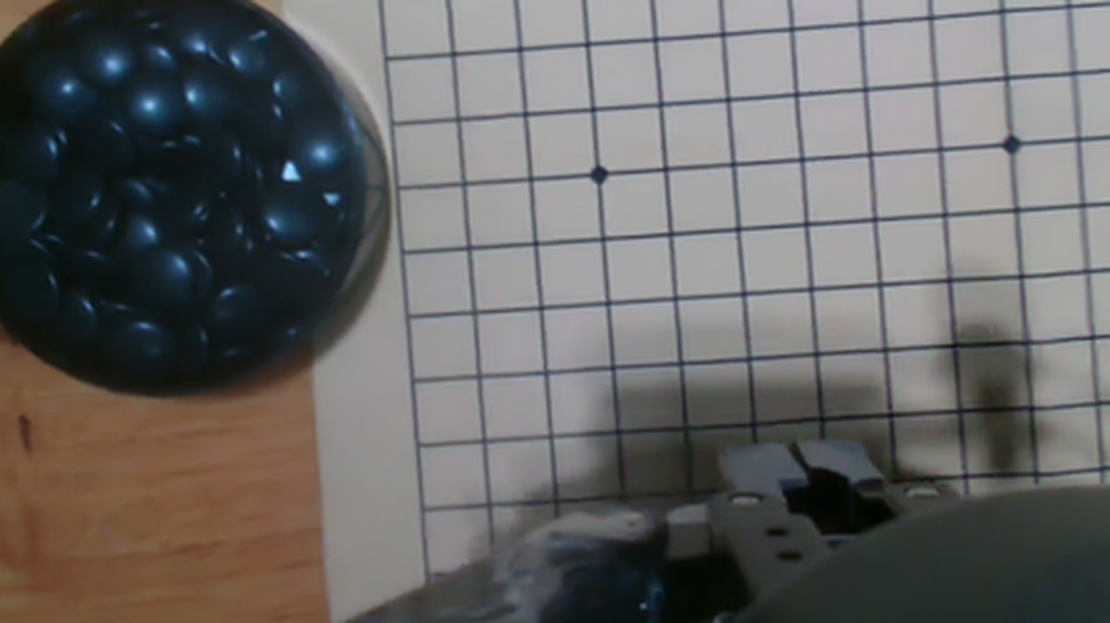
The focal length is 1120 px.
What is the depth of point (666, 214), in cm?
39.2
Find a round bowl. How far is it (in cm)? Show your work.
Location: (162, 184)
Opposite edges: (3, 41), (315, 336)
Apparent span = √((315 − 3)² + (336 − 41)²) = 429 px
Actual span ≈ 13.3 cm
Distance = focal length × actual span ÷ apparent span = 1120 × 13.3 ÷ 429 = 34.7 cm
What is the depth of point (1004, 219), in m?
0.389
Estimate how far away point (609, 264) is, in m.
0.393
